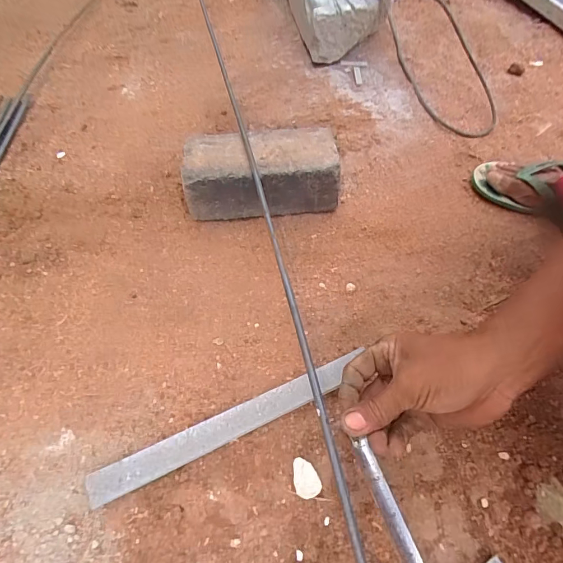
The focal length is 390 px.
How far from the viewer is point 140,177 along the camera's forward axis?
617 millimetres

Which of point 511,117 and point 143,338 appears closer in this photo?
point 143,338

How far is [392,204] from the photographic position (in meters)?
0.58

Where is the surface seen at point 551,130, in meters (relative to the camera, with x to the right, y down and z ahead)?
(0.504, -0.283, 0.693)

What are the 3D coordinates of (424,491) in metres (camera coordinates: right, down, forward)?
(0.138, 0.200, 0.380)

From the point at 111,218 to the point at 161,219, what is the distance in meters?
0.07

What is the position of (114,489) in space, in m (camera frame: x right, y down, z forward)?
(-0.156, 0.195, 0.388)

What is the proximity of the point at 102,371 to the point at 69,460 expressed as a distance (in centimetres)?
9.0

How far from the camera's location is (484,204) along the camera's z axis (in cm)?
60.0

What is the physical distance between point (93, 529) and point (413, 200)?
1.805ft

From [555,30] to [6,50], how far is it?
1286 millimetres

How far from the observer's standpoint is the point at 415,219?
56.3 centimetres

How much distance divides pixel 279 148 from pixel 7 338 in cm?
40.9

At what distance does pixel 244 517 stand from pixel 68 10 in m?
1.18

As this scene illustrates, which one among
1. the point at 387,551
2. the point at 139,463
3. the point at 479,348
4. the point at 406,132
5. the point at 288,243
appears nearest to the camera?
the point at 479,348

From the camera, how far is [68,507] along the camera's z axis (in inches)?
15.60

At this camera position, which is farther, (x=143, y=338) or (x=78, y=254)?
(x=78, y=254)

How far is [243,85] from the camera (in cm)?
75.0

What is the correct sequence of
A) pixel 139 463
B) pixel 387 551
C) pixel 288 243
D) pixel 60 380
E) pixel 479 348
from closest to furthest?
pixel 479 348, pixel 387 551, pixel 139 463, pixel 60 380, pixel 288 243

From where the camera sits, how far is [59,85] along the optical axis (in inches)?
31.02

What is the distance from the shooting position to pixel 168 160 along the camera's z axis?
63.9cm

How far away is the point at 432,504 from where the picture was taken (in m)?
0.37

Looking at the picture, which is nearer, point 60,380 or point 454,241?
point 60,380
